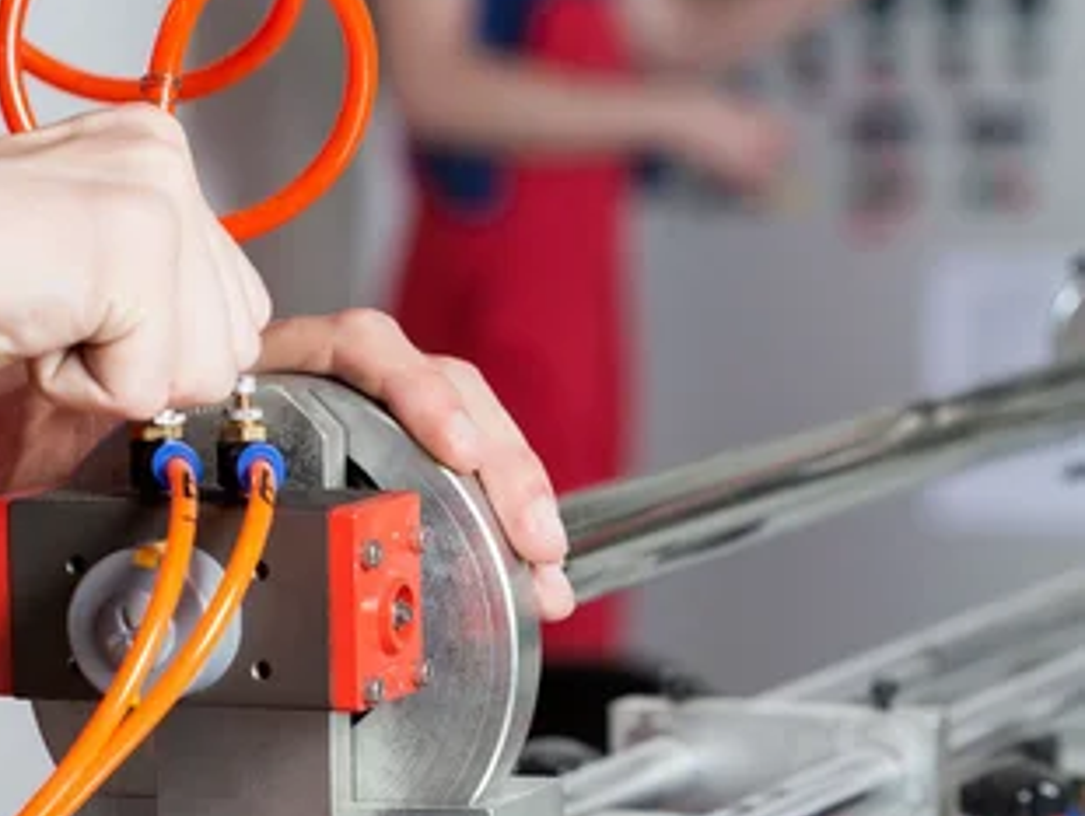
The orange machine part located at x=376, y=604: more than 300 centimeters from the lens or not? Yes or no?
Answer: No.
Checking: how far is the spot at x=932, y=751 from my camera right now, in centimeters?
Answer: 241.5 centimeters.
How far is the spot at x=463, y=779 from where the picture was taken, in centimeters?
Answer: 190.7 centimeters.
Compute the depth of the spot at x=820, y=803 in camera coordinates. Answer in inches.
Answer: 91.6 inches.
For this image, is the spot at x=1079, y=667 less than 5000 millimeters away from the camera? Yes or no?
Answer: Yes.
